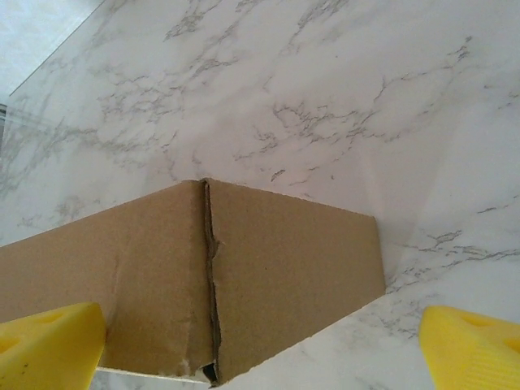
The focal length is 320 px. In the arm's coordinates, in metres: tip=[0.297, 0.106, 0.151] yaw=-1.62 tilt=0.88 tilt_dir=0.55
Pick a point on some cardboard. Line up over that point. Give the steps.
Cardboard: pixel (210, 275)
Spot straight below the gripper: (261, 321)
Error right in the picture ~ -0.005 m
Error up in the picture ~ 0.013 m
Picture right, in the arm's axes = (cos(yaw), sin(yaw)) = (cos(-1.62), sin(-1.62)) = (-0.049, -0.999)
Picture up, in the arm's axes = (-sin(yaw), cos(yaw)) = (0.999, -0.049)
Move = error right * picture right + error up * picture up = -0.005 * (-0.049, -0.999) + 0.013 * (0.999, -0.049) = (0.013, 0.004) m
Target = tip + move = (0.297, 0.106) + (0.013, 0.004) = (0.310, 0.110) m
Length of the move = sqrt(0.013**2 + 0.004**2) = 0.014 m
Already lined up (within 0.02 m)? 0.014 < 0.02, so yes
